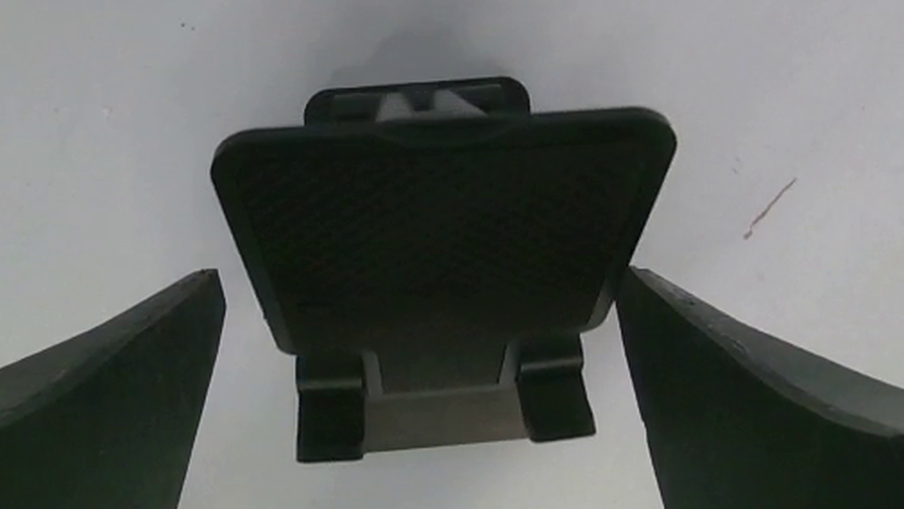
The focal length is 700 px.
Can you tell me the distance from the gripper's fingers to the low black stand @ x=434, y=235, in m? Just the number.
0.035
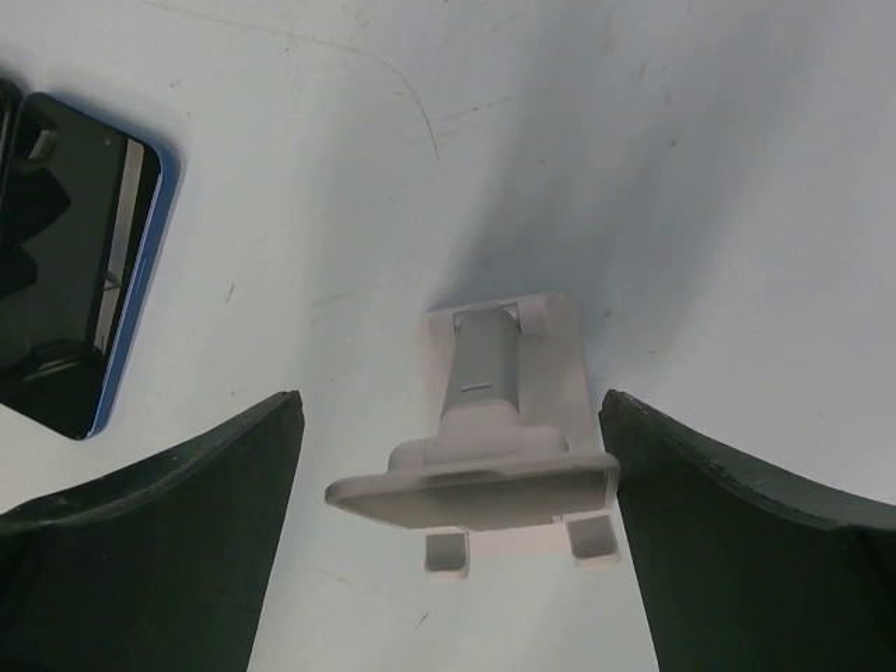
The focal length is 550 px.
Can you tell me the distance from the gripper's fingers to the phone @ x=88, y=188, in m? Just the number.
0.190
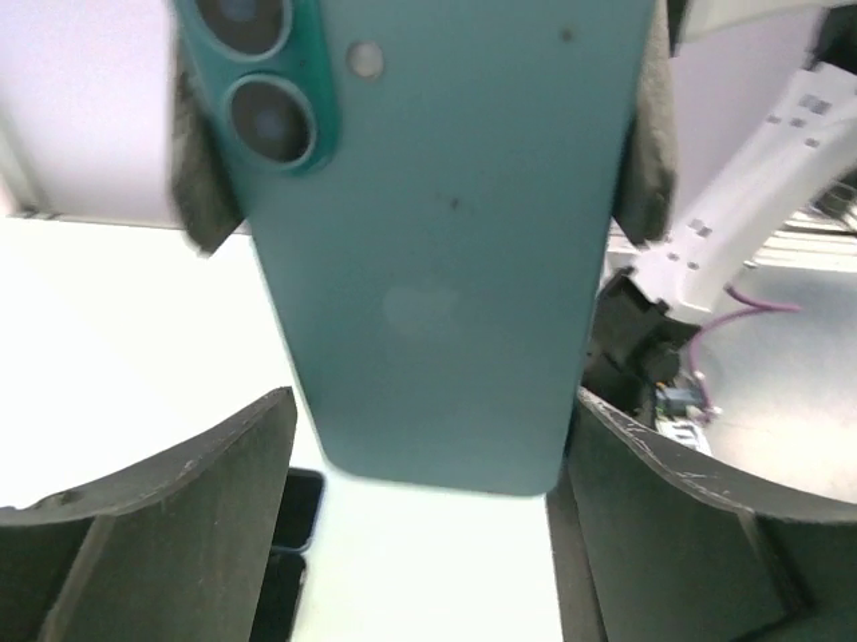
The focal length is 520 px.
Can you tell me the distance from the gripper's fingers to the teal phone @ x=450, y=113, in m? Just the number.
0.086
